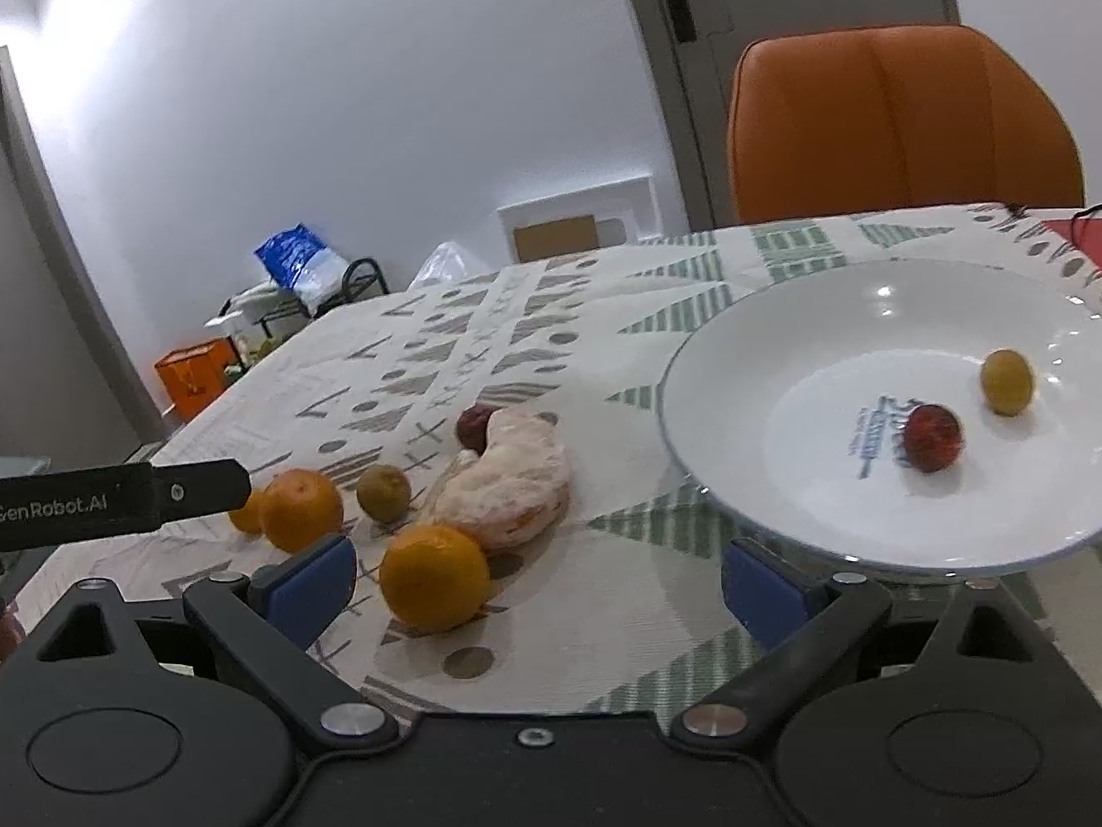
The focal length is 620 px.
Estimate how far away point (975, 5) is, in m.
1.015
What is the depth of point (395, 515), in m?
0.284
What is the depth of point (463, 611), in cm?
20.8
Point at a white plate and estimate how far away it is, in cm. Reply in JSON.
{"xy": [757, 353], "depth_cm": 27.6}
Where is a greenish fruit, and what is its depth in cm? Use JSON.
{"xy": [383, 491], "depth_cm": 28.1}
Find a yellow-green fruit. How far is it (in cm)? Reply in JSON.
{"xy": [1005, 382], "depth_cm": 20.1}
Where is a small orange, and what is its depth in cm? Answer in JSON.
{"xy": [434, 577], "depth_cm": 20.4}
